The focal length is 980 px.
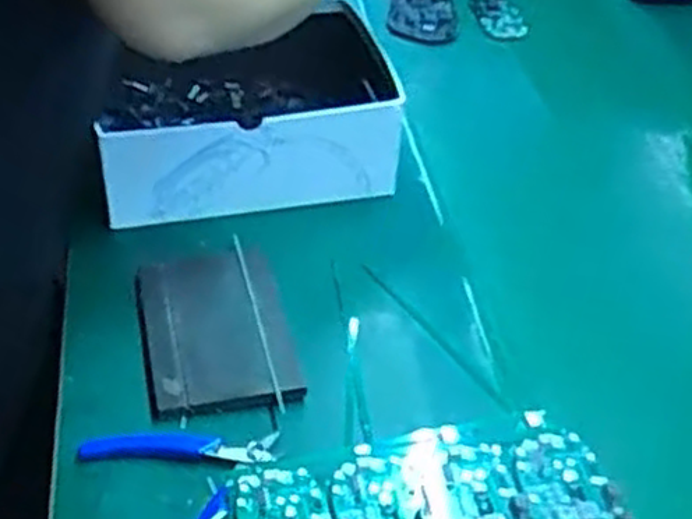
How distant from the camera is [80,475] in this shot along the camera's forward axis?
0.580 metres

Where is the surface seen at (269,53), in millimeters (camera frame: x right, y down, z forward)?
(-69, -181, 882)

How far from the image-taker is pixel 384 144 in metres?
0.766

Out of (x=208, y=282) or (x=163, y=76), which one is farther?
(x=163, y=76)

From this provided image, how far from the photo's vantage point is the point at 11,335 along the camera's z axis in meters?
0.693

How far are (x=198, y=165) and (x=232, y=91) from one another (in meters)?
0.154

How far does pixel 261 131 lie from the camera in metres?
0.735

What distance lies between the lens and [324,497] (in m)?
0.479

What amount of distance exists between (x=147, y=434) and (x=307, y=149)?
0.873 ft

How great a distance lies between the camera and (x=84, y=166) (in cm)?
75.7

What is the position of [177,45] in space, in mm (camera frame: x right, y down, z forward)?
(-97, -123, 568)

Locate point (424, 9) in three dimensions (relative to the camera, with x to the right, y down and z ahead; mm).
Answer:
(80, -263, 1086)

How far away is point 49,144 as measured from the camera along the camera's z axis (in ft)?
2.435

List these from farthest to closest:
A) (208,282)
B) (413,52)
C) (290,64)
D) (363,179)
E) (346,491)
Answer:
(413,52) → (290,64) → (363,179) → (208,282) → (346,491)

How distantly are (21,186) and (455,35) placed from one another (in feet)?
1.593

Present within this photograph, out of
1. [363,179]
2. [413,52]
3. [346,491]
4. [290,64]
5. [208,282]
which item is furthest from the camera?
[413,52]

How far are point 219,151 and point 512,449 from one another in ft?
1.108

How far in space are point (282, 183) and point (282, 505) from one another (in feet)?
1.151

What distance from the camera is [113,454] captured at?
0.589m

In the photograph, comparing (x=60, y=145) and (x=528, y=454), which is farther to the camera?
(x=60, y=145)

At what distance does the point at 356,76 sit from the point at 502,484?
473 millimetres

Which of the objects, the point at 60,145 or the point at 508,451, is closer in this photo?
the point at 508,451

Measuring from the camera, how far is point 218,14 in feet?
1.793
